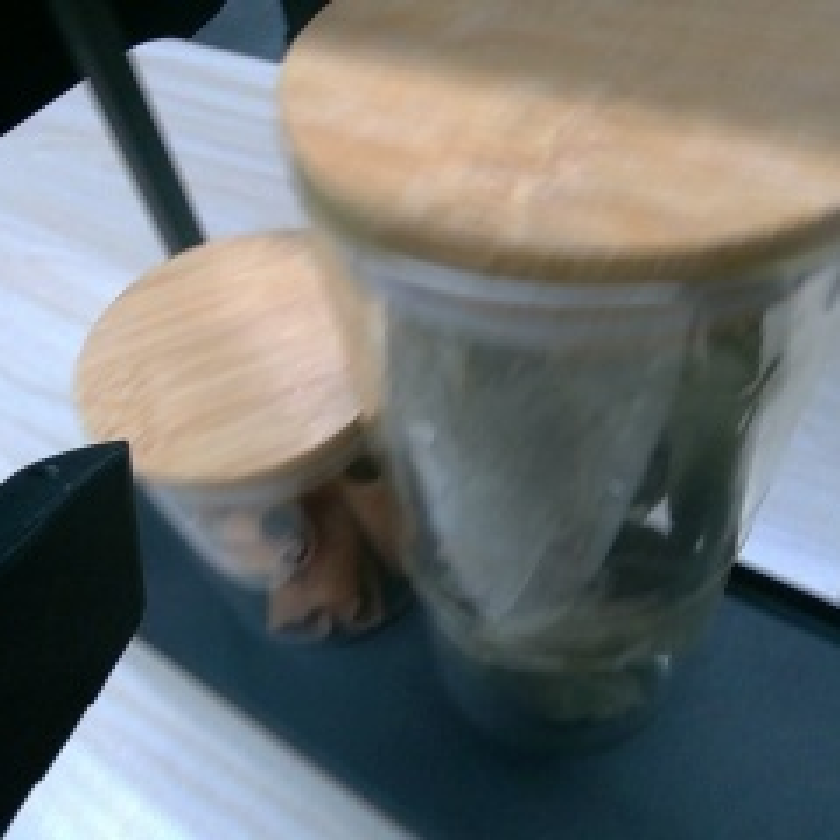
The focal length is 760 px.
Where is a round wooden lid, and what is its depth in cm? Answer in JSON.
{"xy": [614, 141], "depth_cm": 6.6}
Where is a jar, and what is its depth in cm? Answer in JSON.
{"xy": [211, 376], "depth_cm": 14.5}
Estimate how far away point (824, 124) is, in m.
0.064
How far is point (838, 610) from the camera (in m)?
0.190
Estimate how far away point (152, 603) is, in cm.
21.8
